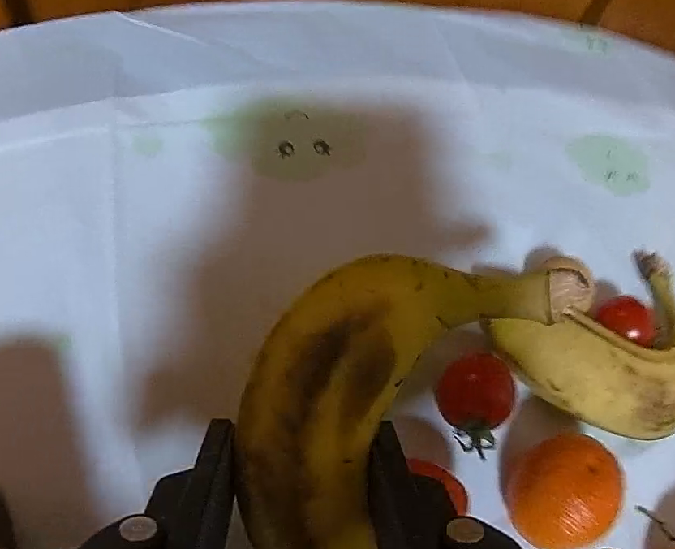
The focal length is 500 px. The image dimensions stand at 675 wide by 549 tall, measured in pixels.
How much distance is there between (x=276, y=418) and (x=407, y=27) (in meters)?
0.229

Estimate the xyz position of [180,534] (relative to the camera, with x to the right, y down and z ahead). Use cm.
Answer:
(-2.7, 4.5, 7.6)

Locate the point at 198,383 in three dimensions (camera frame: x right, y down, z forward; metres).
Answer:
(-0.043, 0.034, 0.150)

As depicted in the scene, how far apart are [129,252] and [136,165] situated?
38 millimetres

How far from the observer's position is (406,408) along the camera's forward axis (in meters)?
0.164

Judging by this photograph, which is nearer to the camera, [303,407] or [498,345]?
[303,407]

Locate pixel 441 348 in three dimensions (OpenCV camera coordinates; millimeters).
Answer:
(38, 27, 177)

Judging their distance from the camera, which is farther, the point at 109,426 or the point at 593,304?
the point at 593,304

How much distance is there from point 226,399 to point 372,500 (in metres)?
0.066

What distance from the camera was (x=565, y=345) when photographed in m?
0.157

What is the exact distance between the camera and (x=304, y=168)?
7.68 inches

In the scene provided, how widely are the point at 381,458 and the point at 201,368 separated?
0.073 m

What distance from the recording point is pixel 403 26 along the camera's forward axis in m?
0.252

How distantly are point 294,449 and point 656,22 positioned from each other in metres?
0.452

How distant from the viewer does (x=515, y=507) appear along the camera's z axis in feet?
0.449

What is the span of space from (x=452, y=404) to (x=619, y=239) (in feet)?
0.479

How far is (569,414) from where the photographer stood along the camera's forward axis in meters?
0.178

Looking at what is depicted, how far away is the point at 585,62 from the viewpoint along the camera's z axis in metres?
0.292

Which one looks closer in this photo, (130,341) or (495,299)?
(495,299)

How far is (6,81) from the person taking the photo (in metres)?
0.180

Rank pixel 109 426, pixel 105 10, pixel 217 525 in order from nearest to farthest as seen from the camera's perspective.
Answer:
1. pixel 217 525
2. pixel 109 426
3. pixel 105 10

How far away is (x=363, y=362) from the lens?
109 mm

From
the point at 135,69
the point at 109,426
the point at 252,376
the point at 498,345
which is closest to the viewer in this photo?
the point at 252,376
